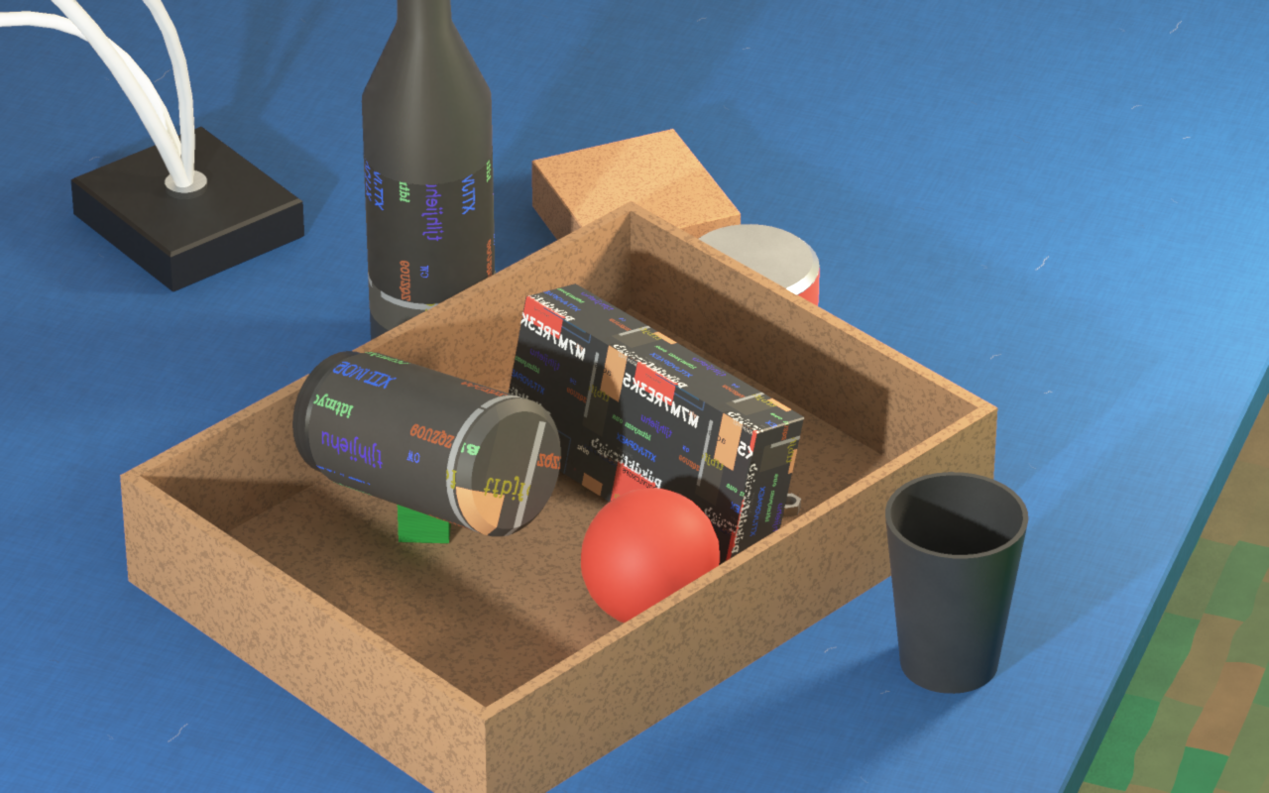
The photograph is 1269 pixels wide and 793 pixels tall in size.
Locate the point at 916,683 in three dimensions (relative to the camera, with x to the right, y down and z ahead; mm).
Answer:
(156, 159, 2599)

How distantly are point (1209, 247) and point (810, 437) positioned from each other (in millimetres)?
330

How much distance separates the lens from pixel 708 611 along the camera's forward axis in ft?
8.405

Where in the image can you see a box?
(654, 415)

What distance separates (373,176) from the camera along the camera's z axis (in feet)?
9.028

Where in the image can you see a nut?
(792,506)

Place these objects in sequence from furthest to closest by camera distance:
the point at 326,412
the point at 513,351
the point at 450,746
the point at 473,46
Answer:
1. the point at 473,46
2. the point at 513,351
3. the point at 326,412
4. the point at 450,746

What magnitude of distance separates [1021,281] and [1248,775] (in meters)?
0.839

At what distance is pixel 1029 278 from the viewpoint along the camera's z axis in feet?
9.593

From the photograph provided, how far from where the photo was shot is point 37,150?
3.042 metres

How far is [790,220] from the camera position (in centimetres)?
297.6

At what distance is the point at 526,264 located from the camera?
2.802 metres

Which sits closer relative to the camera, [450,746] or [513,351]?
[450,746]

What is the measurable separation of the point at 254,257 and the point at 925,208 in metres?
0.427

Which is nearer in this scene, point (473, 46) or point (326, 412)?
point (326, 412)

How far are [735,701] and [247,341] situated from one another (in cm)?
45.1

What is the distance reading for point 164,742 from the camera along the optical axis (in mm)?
2558

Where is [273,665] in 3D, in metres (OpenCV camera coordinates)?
(-0.200, 0.149, 2.594)

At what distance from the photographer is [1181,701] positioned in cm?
371.2
